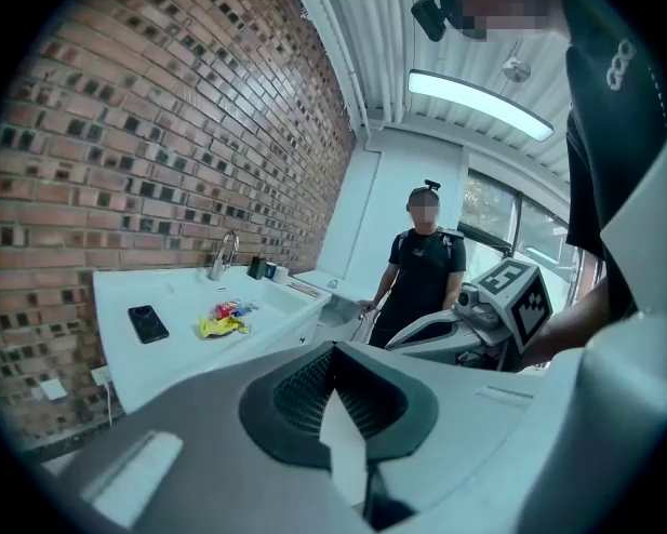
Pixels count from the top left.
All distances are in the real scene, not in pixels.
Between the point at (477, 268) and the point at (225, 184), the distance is 265 centimetres.
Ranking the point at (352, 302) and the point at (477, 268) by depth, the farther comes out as the point at (477, 268).
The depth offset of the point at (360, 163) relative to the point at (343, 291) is 41 centimetres.
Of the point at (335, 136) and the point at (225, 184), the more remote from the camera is the point at (335, 136).
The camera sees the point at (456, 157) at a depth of 146 centimetres.
